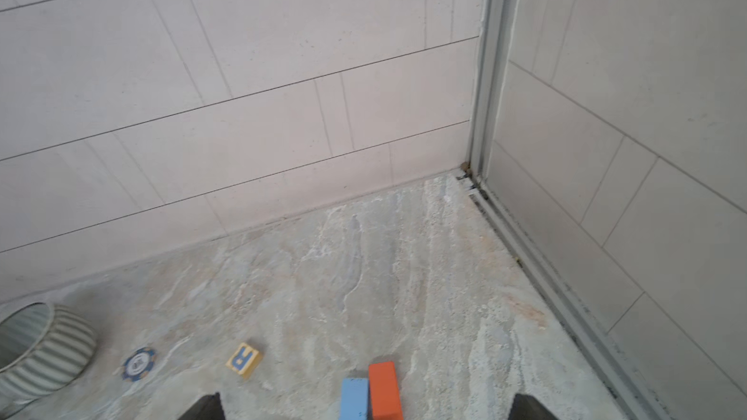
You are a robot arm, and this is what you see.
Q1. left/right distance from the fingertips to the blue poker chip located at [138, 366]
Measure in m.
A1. 0.286 m left

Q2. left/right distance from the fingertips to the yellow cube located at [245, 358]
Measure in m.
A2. 0.139 m left

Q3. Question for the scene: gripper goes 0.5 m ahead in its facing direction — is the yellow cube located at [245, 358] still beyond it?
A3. no

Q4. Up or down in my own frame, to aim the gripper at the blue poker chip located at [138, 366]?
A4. down

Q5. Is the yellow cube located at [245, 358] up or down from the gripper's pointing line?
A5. down

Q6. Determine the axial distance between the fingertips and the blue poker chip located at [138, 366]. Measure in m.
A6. 0.237 m

